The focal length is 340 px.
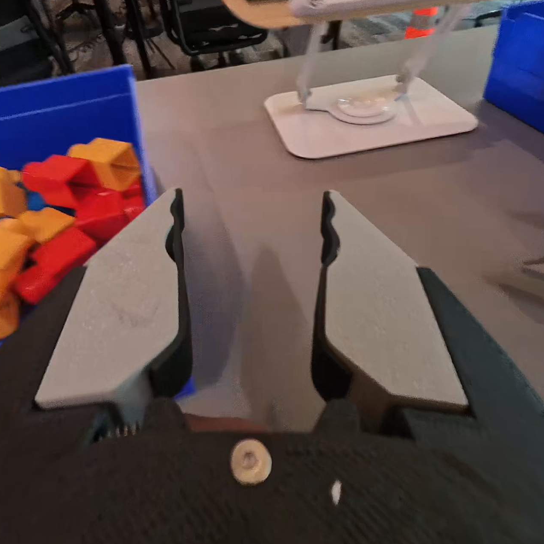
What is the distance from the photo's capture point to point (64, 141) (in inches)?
12.98

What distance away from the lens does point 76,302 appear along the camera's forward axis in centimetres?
8.0

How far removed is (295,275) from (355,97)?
286 millimetres

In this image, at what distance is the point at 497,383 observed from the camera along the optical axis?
0.07 metres

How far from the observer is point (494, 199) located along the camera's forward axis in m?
0.31

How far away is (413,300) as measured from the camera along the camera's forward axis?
0.280 feet

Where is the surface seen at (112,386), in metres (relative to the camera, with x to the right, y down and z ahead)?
(-0.030, 0.020, 0.065)

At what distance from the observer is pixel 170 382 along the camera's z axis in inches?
2.98

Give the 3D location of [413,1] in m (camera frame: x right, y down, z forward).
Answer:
(0.119, -0.228, 0.265)

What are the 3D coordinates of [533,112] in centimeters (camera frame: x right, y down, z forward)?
(28.7, -17.7, 37.1)

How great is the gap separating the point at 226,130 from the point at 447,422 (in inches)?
16.18

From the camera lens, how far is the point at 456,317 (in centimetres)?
8.2

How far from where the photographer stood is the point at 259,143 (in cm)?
38.8

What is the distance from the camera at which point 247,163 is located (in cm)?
36.6
